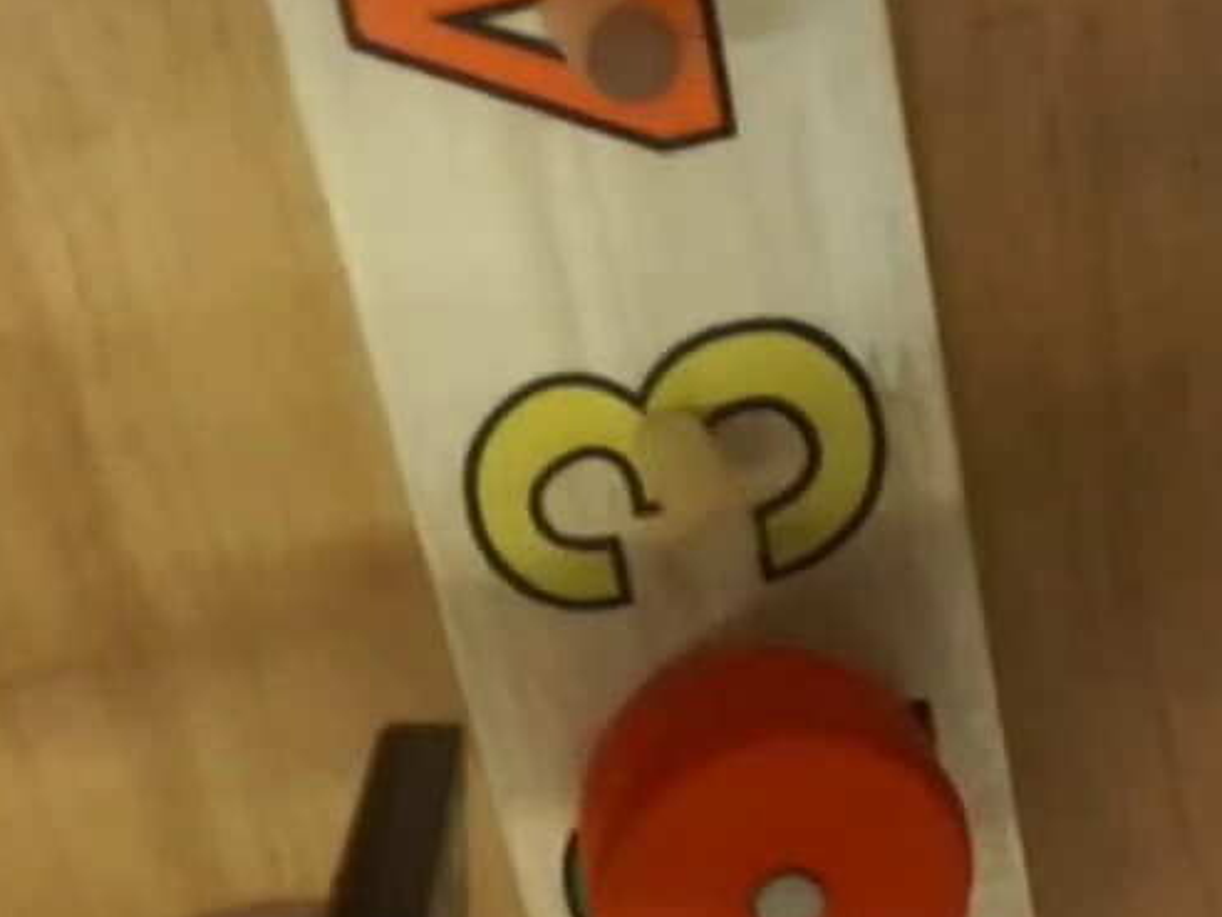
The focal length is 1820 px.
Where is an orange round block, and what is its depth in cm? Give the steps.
Location: (777, 836)
Edges: (587, 879), (960, 810)
Size in the image = √((960 - 587)² + (879 - 810)²) = 379 px
True size ≈ 3.5 cm
Depth = focal length × true size / size in the image = 1820 × 3.5 / 379 = 16.8 cm
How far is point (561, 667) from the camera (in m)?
0.184
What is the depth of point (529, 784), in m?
0.189
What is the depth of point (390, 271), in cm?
16.9
